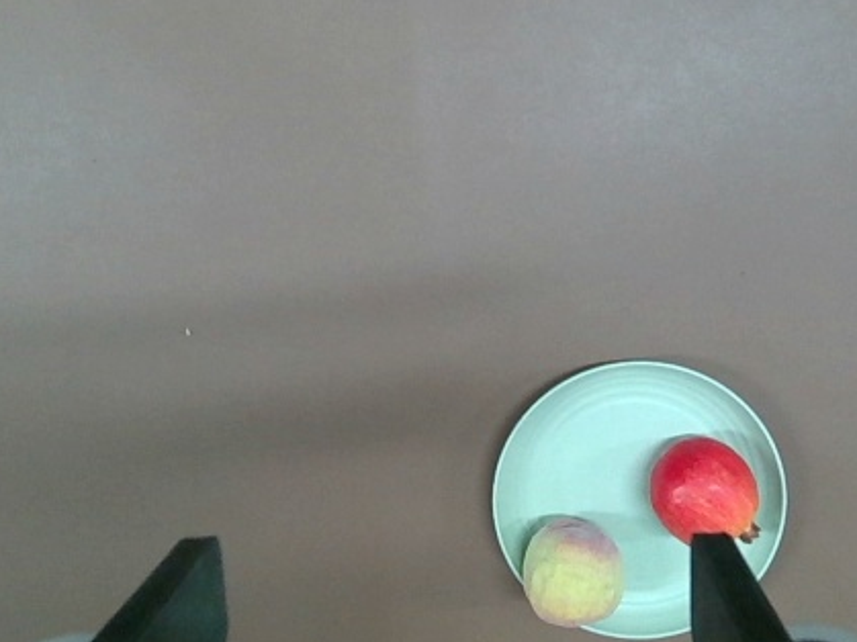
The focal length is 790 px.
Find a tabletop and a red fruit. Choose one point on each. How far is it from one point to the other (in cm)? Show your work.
Tabletop: pixel (465, 76), depth ≈ 59.6 cm
Red fruit: pixel (702, 489), depth ≈ 56.1 cm
Gap across the image ≈ 34.6 cm
Depth gap = 59.6 - 56.1 = 3.5 cm
Distance = √(gap across the image² + depth gap²) = √(34.6² + 3.5²) = 34.8 cm
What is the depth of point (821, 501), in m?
0.624
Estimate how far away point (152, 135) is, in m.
0.616
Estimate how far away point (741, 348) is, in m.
0.612
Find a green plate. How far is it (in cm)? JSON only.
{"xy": [596, 454], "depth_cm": 62.4}
